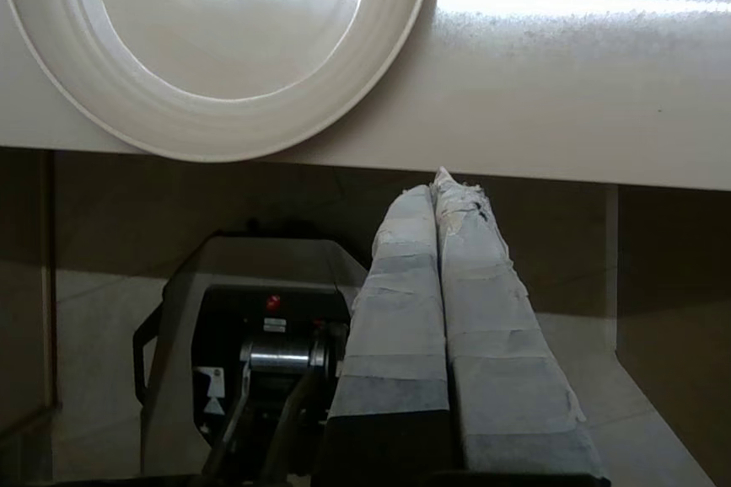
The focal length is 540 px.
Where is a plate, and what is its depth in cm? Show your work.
Position in the image: (217, 31)
Edges: (27, 42), (403, 42)
Span in pixels = 403 - 27 = 376 px
True span: about 18.0 cm
Distance from the camera = focal length * true span / span in pixels = 540 * 18.0 / 376 = 25.9 cm
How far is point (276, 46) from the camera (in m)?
0.268
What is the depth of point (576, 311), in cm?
119.3
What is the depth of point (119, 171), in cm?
125.5
